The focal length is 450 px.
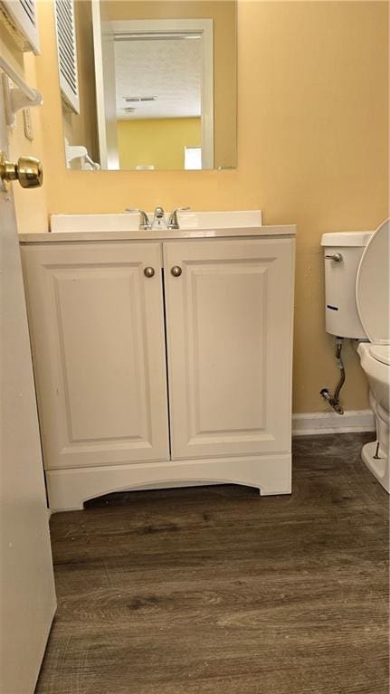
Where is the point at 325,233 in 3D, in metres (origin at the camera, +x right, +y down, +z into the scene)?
(0.48, -0.42, 1.68)

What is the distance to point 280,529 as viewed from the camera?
1.26m

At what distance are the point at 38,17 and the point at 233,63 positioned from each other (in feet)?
2.17

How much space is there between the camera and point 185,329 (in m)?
1.28

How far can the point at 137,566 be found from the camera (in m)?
1.13

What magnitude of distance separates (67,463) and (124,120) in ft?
3.81

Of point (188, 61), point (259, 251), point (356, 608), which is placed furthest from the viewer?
point (188, 61)

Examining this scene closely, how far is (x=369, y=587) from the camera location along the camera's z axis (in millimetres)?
1039

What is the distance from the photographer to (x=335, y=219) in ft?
5.62

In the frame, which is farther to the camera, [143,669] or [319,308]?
[319,308]

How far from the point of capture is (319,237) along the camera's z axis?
5.62ft

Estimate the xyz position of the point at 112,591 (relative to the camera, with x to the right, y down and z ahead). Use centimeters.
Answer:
(-19, 57, 105)

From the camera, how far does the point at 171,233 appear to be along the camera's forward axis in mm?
1219

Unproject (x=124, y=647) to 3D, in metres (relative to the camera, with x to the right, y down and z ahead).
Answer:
(-0.14, 0.60, 0.91)

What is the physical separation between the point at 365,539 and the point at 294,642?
400 millimetres

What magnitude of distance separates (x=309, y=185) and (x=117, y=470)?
122 centimetres

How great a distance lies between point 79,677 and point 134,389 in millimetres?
676

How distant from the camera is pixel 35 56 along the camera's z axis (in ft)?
4.93

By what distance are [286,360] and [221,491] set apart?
490 millimetres

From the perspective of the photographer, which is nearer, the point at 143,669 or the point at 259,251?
the point at 143,669

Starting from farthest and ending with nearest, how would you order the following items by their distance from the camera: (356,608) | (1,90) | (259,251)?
(259,251) > (356,608) > (1,90)

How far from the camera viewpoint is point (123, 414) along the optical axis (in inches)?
51.8
